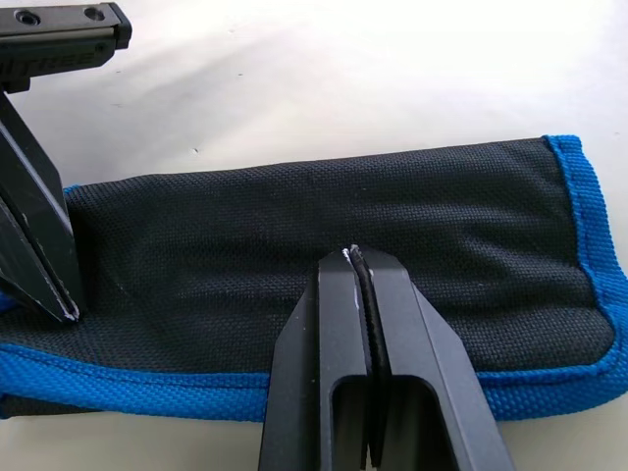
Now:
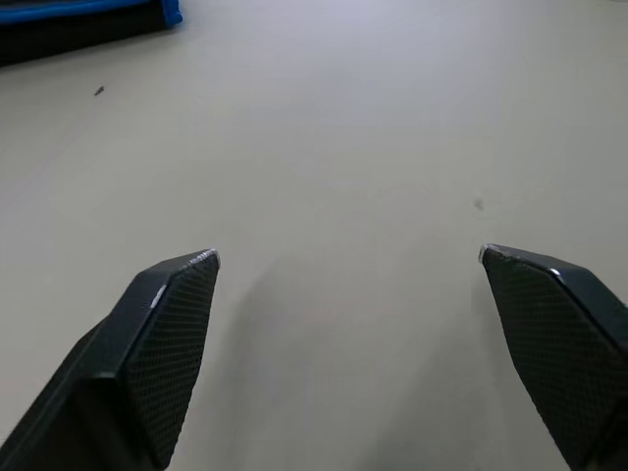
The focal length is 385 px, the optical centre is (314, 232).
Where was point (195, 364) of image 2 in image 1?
on the gripper
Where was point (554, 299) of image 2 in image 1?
on the gripper
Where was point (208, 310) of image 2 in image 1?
on the gripper
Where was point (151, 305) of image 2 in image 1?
on the gripper
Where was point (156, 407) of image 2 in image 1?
on the gripper
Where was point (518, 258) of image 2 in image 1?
on the gripper
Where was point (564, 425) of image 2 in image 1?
on the gripper
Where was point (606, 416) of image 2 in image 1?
on the gripper
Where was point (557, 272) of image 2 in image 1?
on the gripper
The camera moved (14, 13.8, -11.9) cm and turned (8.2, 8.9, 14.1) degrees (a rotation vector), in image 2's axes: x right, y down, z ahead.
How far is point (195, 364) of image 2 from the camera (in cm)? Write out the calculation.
Match in image 1: it moves with the camera, so can't triangulate
Depth by eye ≈ 8.3 cm
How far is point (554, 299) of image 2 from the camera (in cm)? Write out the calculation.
Match in image 1: it moves with the camera, so can't triangulate
Depth by eye ≈ 7.0 cm
